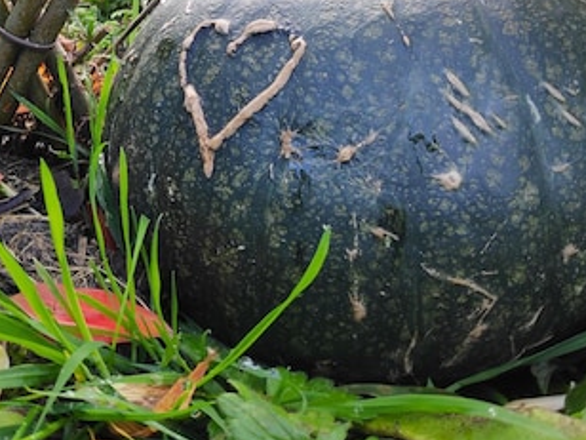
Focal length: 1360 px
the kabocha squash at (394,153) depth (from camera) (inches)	19.1
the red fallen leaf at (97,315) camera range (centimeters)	49.2
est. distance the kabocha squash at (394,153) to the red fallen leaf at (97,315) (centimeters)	12.2
